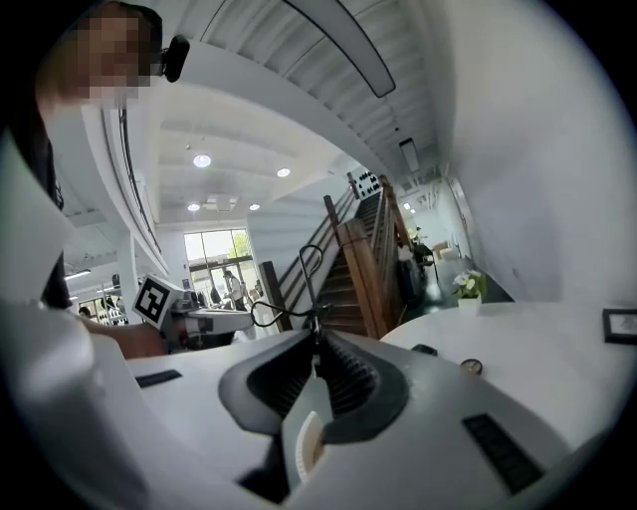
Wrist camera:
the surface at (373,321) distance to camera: 1012 millimeters
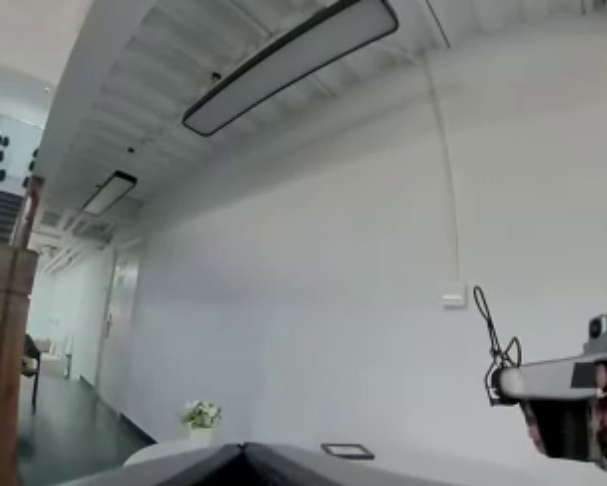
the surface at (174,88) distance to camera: 1805 millimeters
